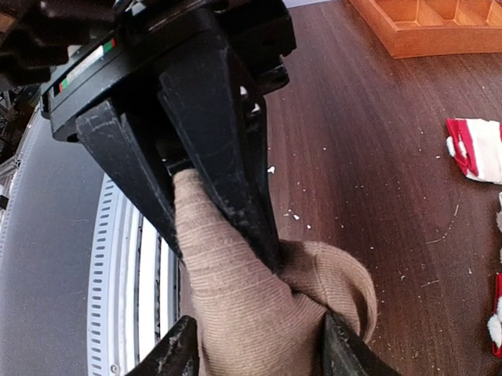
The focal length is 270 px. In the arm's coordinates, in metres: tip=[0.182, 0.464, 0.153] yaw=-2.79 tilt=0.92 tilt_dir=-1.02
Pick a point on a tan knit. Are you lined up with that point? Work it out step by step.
Tan knit: at (260, 327)
Spot straight below the gripper: (259, 329)
Gap right in the image ≈ 0.008 m
Gap up in the image ≈ 0.002 m
Image right, in the arm's axes = (cos(yaw), sin(yaw)) = (cos(-2.79), sin(-2.79)) = (-0.939, -0.344)
Image up, in the arm's axes = (-sin(yaw), cos(yaw)) = (0.344, -0.939)
Move = gap right * image right + gap up * image up = 0.008 * (-0.939, -0.344) + 0.002 * (0.344, -0.939) = (-0.007, -0.005) m
New position = tip + move = (0.182, 0.464) + (-0.007, -0.005) = (0.175, 0.459) m
Length of the move = sqrt((-0.007)^2 + (-0.005)^2) = 0.009 m
Lined up (within 0.02 m)? 0.009 < 0.02, so yes
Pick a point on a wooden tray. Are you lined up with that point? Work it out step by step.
Wooden tray: at (412, 27)
Spot straight below the gripper: (259, 329)
Gap right in the image ≈ 0.190 m
Gap up in the image ≈ 0.303 m
Image right, in the arm's axes = (cos(yaw), sin(yaw)) = (cos(-2.79), sin(-2.79)) = (-0.939, -0.344)
Image up, in the arm's axes = (-sin(yaw), cos(yaw)) = (0.344, -0.939)
Move = gap right * image right + gap up * image up = 0.190 * (-0.939, -0.344) + 0.303 * (0.344, -0.939) = (-0.074, -0.350) m
New position = tip + move = (0.182, 0.464) + (-0.074, -0.350) = (0.108, 0.114) m
Length of the move = sqrt((-0.074)^2 + (-0.350)^2) = 0.358 m
Lined up (within 0.02 m)? 0.358 >= 0.02, so no
